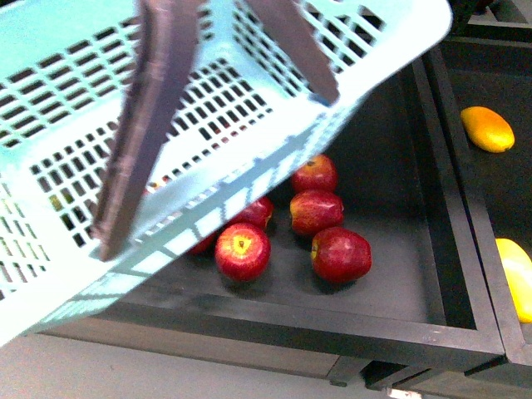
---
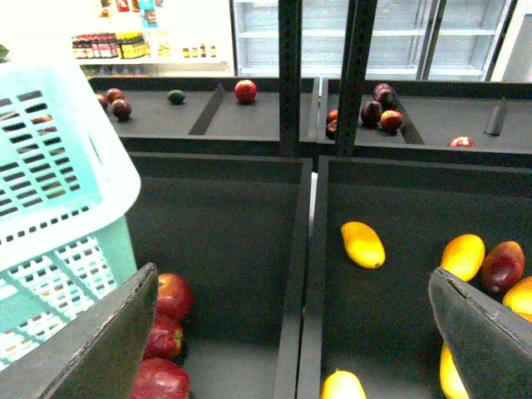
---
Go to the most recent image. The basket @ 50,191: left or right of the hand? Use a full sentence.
The lateral correction needed for the basket @ 50,191 is to the left.
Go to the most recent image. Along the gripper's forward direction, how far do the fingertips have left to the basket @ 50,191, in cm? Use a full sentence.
Moving straight along its axis, the tool tip reaches the level of the basket @ 50,191 after 29.5cm.
